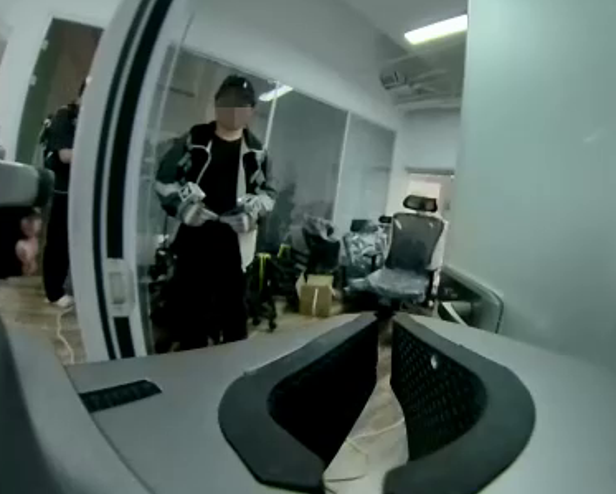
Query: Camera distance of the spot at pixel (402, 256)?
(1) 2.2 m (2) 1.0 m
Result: (1)
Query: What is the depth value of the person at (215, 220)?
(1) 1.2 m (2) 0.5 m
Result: (1)
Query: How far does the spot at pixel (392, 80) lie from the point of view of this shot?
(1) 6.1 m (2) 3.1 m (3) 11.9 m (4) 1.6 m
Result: (2)
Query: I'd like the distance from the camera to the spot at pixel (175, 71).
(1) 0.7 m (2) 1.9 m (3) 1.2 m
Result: (2)
